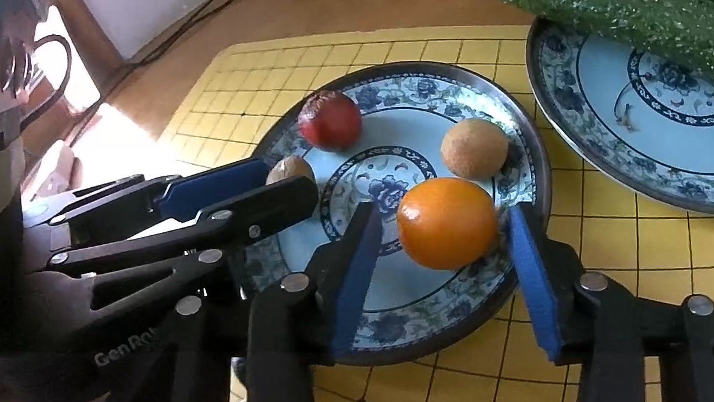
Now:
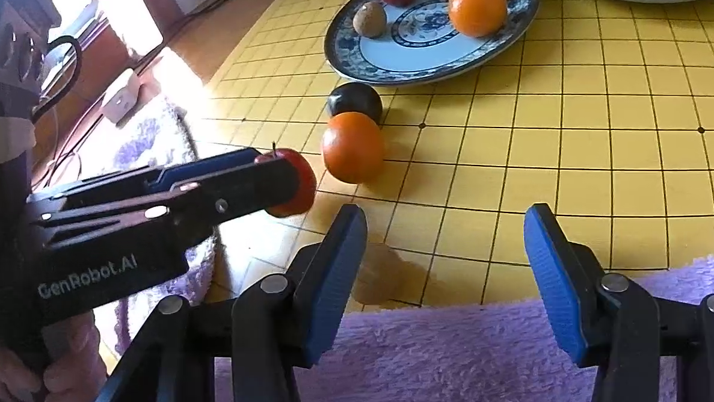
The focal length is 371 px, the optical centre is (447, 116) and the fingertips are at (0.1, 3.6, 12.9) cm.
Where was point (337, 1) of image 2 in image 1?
[275, 86]
